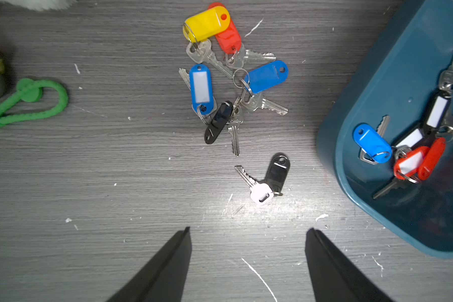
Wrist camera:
Which side of the jaws is the black-tagged key @ (277, 174) on in the picture, left or right? right
As seen in the picture, which way should the gripper move horizontally to make room between itself and the storage box @ (417, 57)? left
Within the camera frame, is the storage box @ (417, 57) situated up or down from the black-tagged key @ (277, 174)? up
